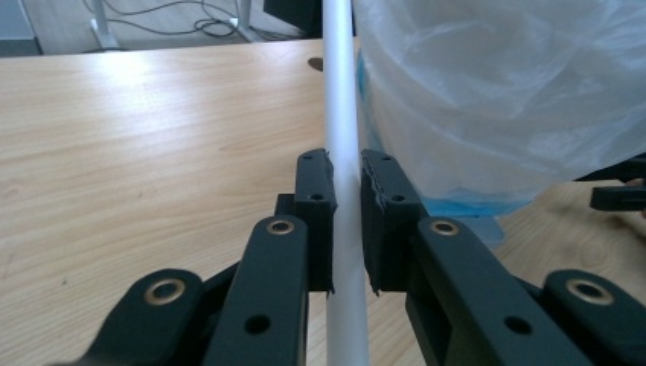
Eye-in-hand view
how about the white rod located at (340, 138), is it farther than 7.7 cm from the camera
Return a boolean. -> True
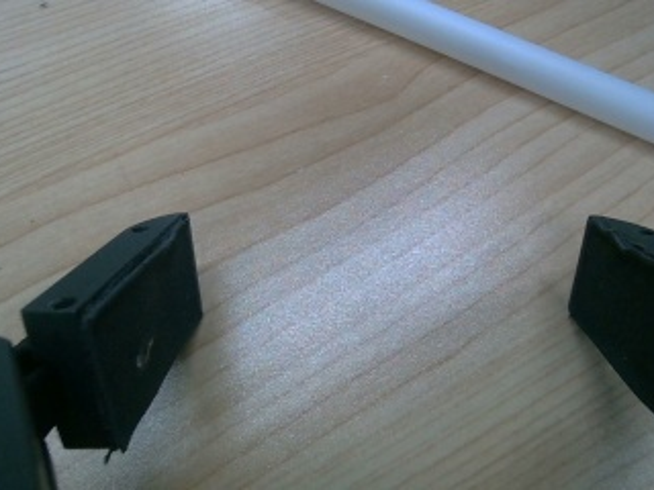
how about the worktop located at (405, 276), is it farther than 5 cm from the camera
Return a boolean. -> True
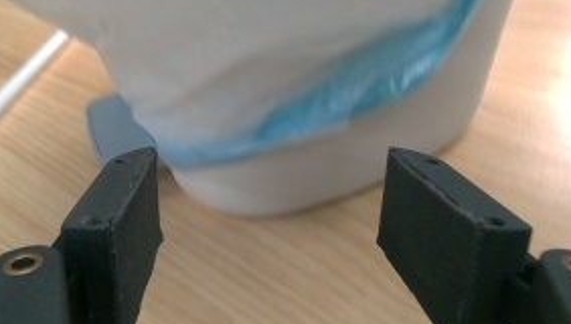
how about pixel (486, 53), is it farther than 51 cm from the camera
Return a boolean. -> False
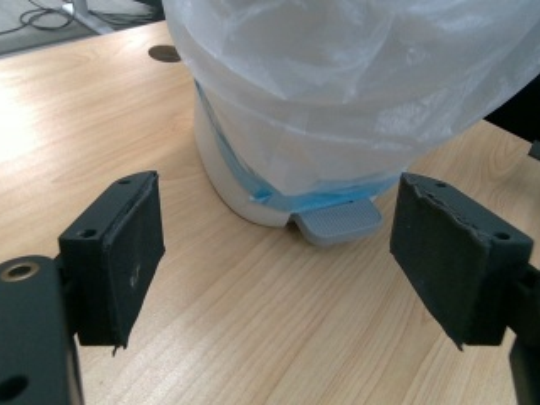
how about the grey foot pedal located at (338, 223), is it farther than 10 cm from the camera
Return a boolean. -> True
